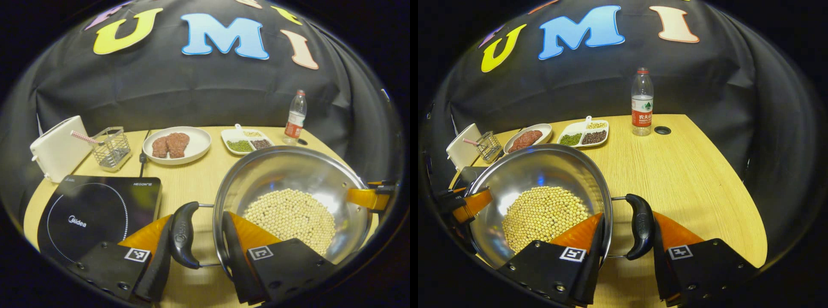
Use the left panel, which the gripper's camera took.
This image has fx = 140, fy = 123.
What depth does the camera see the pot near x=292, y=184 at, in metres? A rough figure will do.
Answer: The pot near x=292, y=184 sits about 0.22 m away.
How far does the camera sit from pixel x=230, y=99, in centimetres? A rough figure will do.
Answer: 52 cm or so.
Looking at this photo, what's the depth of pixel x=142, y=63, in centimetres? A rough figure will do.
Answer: 39 cm, roughly.
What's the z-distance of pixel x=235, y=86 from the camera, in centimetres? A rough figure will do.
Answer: 49 cm.
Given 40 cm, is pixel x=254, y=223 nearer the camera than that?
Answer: Yes
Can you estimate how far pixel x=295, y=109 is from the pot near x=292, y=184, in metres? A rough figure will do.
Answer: About 0.34 m apart.
